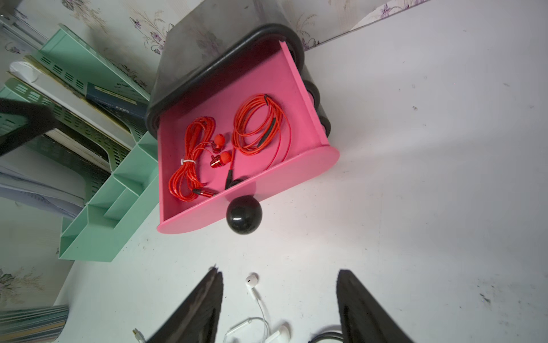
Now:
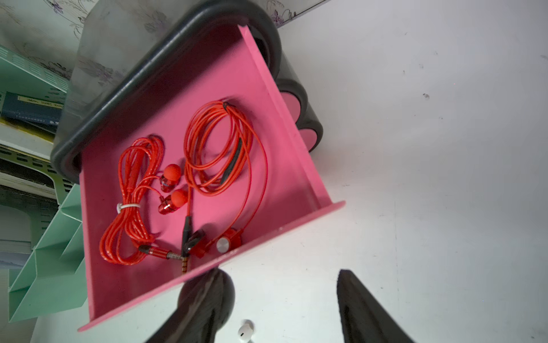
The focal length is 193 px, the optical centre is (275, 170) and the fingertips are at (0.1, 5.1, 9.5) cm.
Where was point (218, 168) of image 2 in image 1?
[255, 138]
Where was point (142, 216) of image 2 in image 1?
[195, 171]
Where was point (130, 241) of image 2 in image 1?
[187, 185]
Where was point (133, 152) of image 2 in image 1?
[193, 125]
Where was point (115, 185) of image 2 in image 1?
[178, 147]
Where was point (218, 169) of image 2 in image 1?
[255, 139]
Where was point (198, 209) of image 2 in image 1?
[237, 166]
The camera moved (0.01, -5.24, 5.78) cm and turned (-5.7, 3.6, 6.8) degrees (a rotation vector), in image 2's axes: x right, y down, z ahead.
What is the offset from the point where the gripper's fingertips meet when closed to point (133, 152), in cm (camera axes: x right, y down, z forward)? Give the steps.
Same point in image 1: (193, 125)
Lens distortion: small, but non-square pixels can throw off triangulation
Estimated depth ~ 16.9 cm
Right of the camera = (x - centre x) * depth / focal length = (133 - 275) * 16.9 / 193 = -12.4 cm
Down from the camera = (y - centre y) * depth / focal length = (152 - 170) * 16.9 / 193 = -1.6 cm
From the fingertips = (right, down, depth) - fingertips = (-12.4, -1.6, 16.9) - (0.1, 5.1, 9.5) = (-12.5, -6.7, 7.4) cm
Would closing now pinch that exact spot? no
